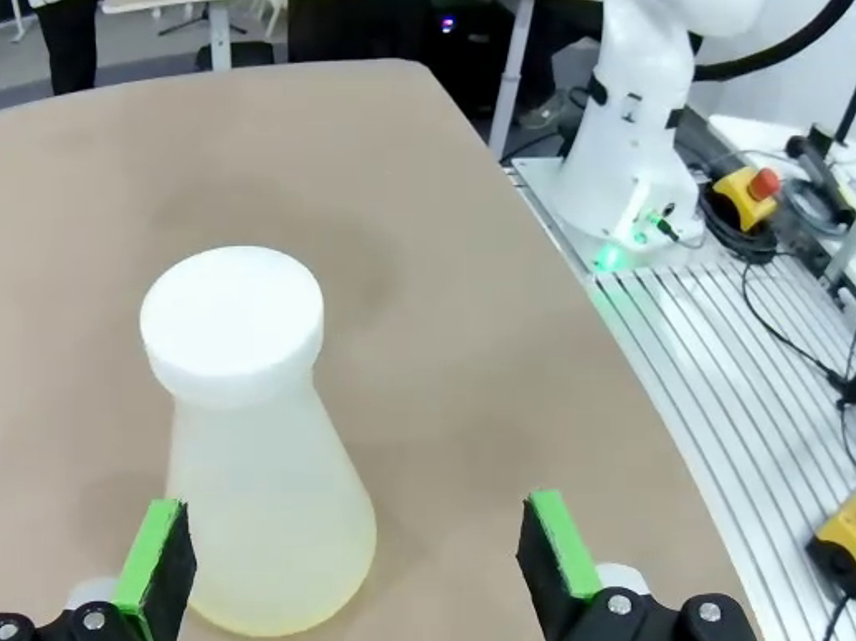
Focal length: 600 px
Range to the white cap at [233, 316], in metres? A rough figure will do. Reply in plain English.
The estimated depth of the white cap at [233, 316] from the camera is 0.16 metres.

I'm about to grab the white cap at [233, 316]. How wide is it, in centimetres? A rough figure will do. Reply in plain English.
The breadth of the white cap at [233, 316] is about 5 centimetres.

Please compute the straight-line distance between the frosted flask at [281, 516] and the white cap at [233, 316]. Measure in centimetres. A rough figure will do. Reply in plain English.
The estimated distance from the white cap at [233, 316] to the frosted flask at [281, 516] is 8 centimetres.

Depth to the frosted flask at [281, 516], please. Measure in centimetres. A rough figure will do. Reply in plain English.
In camera coordinates, the frosted flask at [281, 516] has a depth of 20 centimetres.

